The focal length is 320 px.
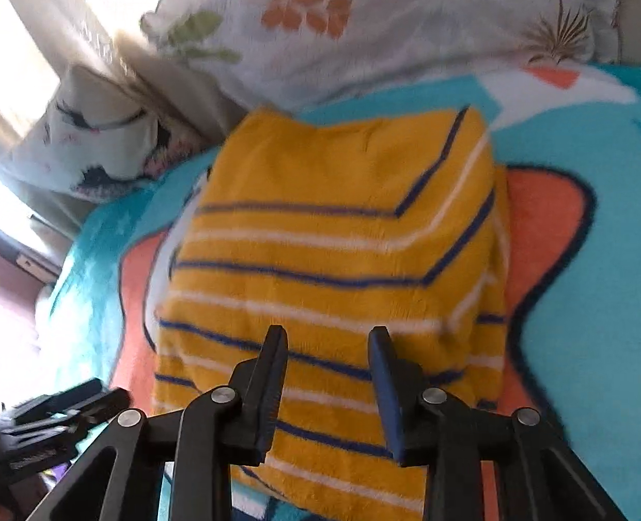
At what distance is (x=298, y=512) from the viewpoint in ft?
0.530

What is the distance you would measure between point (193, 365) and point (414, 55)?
313 mm

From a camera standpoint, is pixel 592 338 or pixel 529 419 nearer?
pixel 529 419

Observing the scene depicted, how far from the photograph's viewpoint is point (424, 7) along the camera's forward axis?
0.195 metres

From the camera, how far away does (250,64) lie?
0.289 metres

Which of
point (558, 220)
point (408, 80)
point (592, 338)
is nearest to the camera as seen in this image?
point (592, 338)

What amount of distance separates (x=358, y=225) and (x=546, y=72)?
24.7cm

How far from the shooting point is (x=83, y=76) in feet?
0.814

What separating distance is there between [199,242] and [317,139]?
126 millimetres

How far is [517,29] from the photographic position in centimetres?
19.0

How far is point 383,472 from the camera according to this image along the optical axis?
110 millimetres

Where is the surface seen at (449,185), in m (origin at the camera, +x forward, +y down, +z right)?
(0.160, -0.040, 0.070)

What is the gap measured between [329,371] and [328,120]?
0.271m

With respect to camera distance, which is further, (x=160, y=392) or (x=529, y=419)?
(x=160, y=392)

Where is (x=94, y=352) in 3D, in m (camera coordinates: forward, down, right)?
(0.361, 0.134, -0.324)

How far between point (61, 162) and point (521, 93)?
1.961ft

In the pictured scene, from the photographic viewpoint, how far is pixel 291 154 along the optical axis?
9.31 inches

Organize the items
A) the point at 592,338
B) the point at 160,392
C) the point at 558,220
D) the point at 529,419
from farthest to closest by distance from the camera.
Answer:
the point at 160,392, the point at 558,220, the point at 592,338, the point at 529,419

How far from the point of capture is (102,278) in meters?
0.443

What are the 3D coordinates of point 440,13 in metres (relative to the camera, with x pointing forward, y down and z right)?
(0.197, -0.210, 0.102)

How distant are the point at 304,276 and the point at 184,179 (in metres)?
0.353

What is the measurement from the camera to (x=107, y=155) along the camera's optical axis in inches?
15.04

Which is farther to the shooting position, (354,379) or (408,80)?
(408,80)
